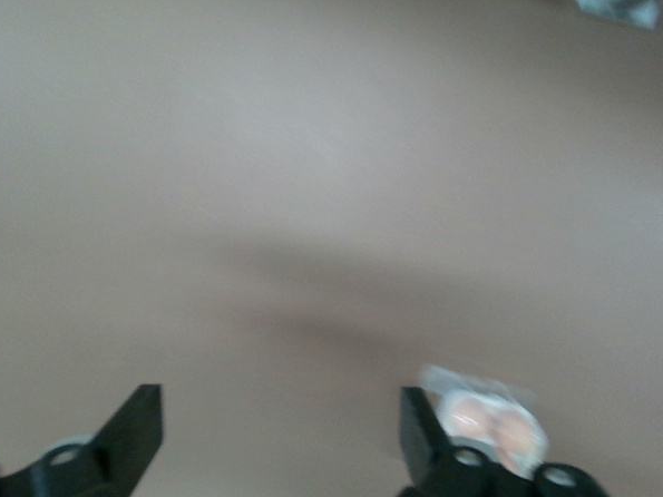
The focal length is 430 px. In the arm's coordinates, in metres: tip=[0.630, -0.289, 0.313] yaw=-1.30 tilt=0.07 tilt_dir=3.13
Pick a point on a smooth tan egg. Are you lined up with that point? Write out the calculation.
Smooth tan egg: pixel (470, 421)
Spot straight below the gripper: (306, 246)
Error right in the picture ~ 0.174 m
Error up in the picture ~ -0.186 m
Picture right, in the arm's axes = (cos(yaw), sin(yaw)) = (cos(-1.30), sin(-1.30)) = (0.267, -0.964)
Picture up, in the arm's axes = (-sin(yaw), cos(yaw)) = (0.964, 0.267)
Move = error right * picture right + error up * picture up = 0.174 * (0.267, -0.964) + (-0.186) * (0.964, 0.267) = (-0.133, -0.217) m
Goal = tip + move = (0.630, -0.289) + (-0.133, -0.217) = (0.497, -0.506) m
Distance to move = sqrt((-0.133)**2 + (-0.217)**2) = 0.255 m
Lined up (within 0.02 m)? 0.255 >= 0.02, so no
